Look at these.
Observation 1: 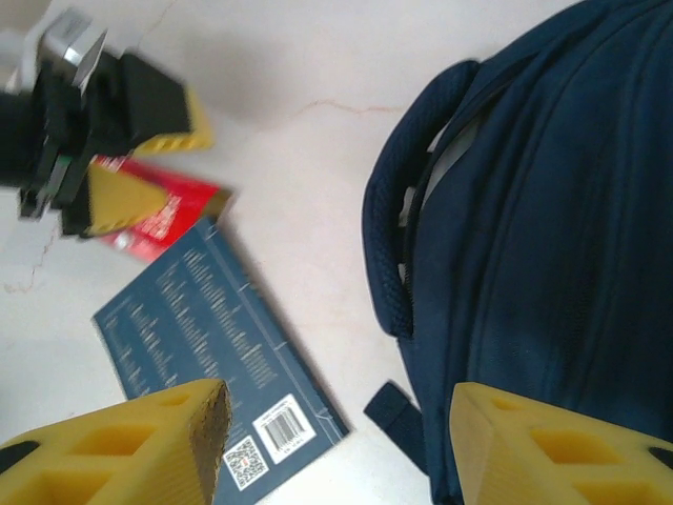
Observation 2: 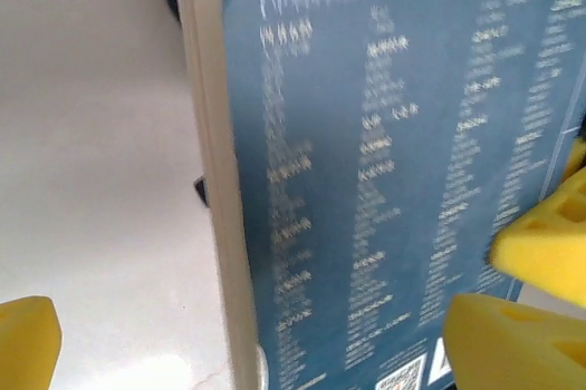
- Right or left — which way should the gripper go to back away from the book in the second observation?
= left
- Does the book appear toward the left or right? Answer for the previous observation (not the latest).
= left
